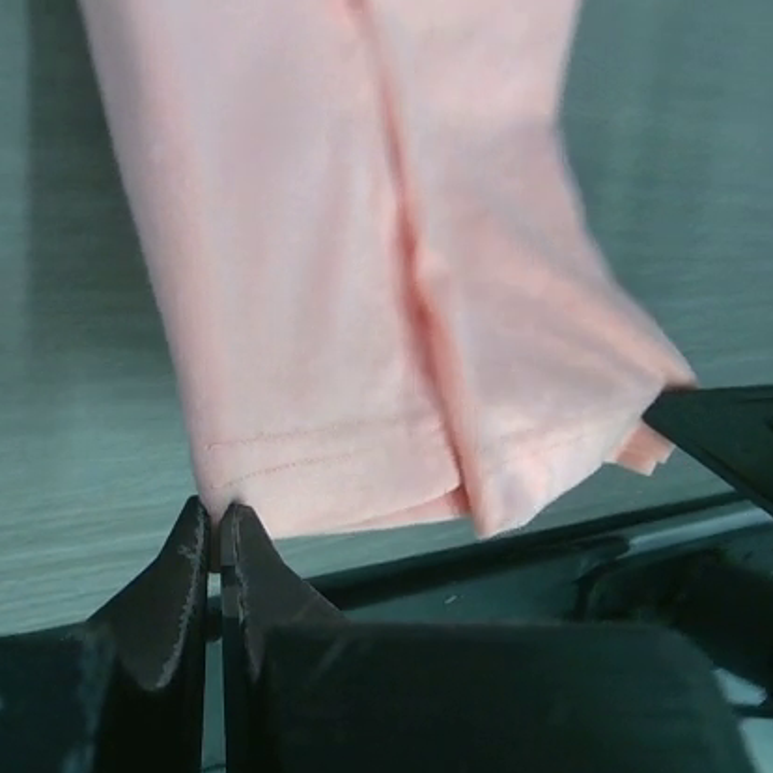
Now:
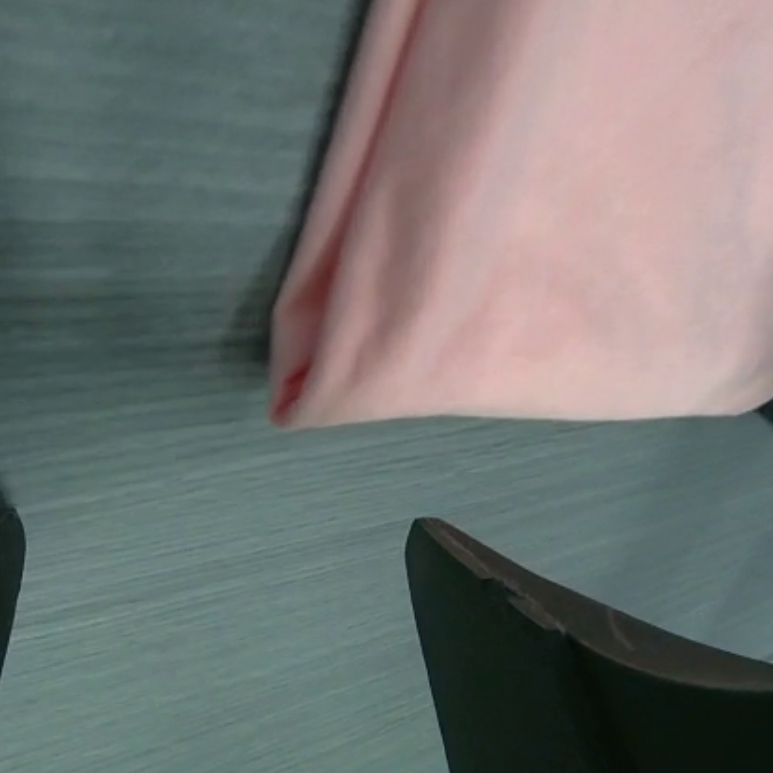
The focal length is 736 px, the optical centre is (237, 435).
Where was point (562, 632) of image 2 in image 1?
on the gripper
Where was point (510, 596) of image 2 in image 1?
on the gripper
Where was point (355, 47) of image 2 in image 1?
out of view
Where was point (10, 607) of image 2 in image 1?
on the gripper
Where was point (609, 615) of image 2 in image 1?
on the gripper
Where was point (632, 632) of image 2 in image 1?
on the gripper
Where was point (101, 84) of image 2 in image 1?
out of view
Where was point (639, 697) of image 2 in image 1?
on the gripper
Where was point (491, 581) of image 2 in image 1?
on the gripper
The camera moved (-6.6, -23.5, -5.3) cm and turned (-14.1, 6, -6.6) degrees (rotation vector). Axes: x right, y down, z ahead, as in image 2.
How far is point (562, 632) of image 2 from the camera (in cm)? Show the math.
Same point in image 1: it moves with the camera, so can't triangulate
Estimated depth: about 8.4 cm
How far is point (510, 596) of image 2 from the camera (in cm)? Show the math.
Same point in image 1: it moves with the camera, so can't triangulate
Estimated depth: about 9.7 cm
